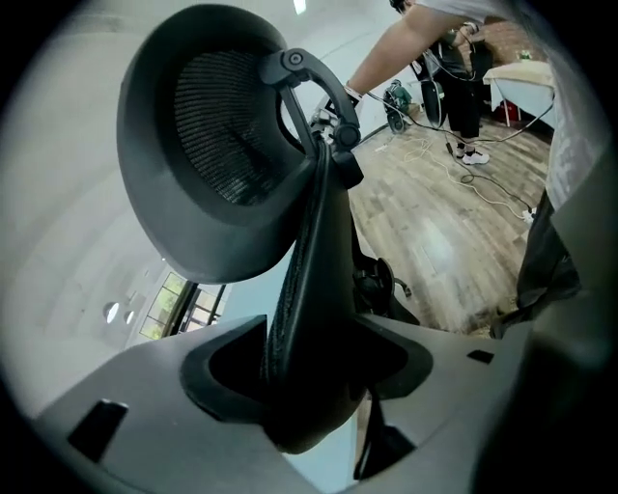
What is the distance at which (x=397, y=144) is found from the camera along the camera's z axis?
219.4 centimetres

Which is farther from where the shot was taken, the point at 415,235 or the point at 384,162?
the point at 384,162

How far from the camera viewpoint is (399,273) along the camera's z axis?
3.393 feet

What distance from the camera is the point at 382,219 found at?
1.472 m

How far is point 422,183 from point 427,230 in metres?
0.694

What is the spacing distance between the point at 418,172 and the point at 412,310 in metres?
1.663

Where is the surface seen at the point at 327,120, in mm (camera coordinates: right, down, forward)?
(42, -278, 264)

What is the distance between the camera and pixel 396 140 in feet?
7.554

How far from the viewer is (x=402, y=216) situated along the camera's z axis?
4.321 ft

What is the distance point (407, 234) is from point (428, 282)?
0.480 meters

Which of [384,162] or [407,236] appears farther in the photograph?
[384,162]

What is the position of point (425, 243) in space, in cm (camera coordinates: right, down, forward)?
(95.3, -1.3, 100.8)

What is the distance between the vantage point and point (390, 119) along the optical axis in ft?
7.719

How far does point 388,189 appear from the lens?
167.7 cm

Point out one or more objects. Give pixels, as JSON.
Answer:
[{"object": "chair", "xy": [222, 163]}]

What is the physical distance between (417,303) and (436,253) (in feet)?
1.376

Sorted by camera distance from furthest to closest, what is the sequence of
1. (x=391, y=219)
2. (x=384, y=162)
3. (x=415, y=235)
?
(x=384, y=162), (x=391, y=219), (x=415, y=235)

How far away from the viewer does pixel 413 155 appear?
67.19 inches
